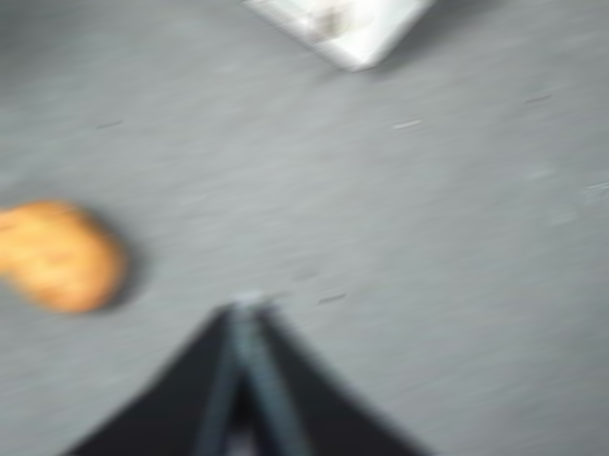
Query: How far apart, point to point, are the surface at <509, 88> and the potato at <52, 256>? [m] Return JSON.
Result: {"estimate_m": 0.381}
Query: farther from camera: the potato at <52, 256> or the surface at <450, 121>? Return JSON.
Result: {"estimate": "surface at <450, 121>"}
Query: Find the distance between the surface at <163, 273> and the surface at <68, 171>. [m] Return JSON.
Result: {"estimate_m": 0.108}
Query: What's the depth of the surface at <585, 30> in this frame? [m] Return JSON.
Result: {"estimate_m": 0.644}
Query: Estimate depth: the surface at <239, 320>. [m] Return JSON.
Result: {"estimate_m": 0.122}
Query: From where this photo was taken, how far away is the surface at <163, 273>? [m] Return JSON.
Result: {"estimate_m": 0.528}
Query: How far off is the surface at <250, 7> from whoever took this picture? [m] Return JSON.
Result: {"estimate_m": 0.621}
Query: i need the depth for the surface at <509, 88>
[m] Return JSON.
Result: {"estimate_m": 0.615}
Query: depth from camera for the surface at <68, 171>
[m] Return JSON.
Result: {"estimate_m": 0.548}
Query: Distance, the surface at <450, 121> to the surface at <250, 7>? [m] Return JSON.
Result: {"estimate_m": 0.191}
